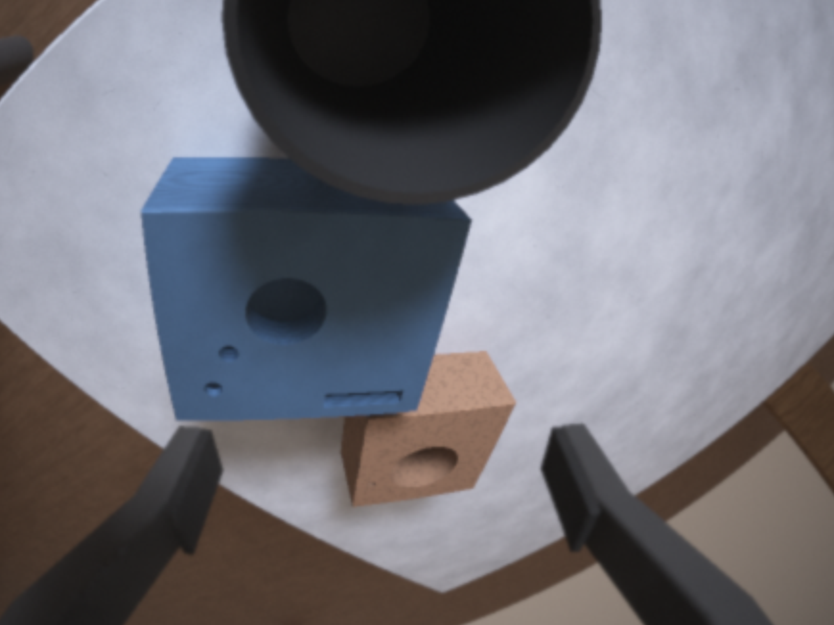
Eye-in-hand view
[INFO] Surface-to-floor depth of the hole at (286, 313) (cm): 1.5 cm
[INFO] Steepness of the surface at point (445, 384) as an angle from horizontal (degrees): 90 deg
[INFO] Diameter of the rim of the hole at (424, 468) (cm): 4.3 cm
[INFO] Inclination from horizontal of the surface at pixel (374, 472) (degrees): 1 deg
